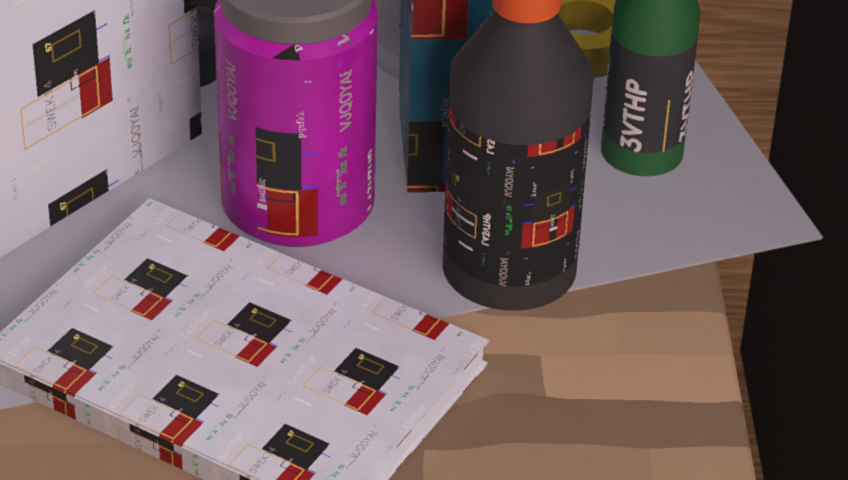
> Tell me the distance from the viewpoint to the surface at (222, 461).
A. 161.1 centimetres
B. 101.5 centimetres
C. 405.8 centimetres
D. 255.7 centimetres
B
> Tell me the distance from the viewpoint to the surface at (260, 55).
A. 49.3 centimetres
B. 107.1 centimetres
B
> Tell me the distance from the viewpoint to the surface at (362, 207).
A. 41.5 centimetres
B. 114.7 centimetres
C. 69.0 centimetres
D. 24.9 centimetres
B
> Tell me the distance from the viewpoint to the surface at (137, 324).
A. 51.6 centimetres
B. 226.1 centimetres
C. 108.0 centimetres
C
